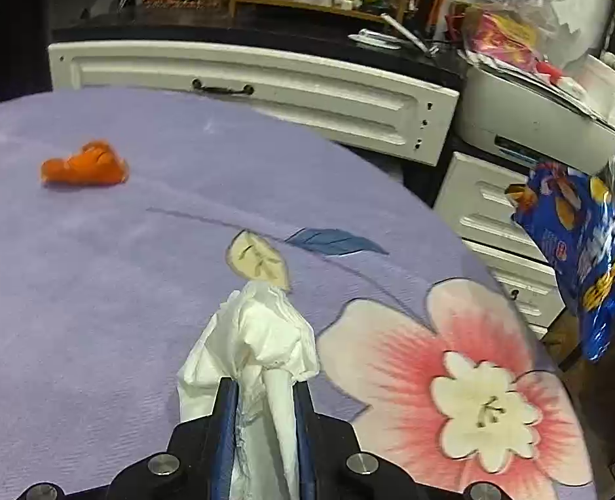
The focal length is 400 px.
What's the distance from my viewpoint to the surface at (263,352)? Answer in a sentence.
From the look of it, the surface at (263,352) is 10.8 cm from the camera.
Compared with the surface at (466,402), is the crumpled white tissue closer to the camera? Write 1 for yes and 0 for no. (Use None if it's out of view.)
1
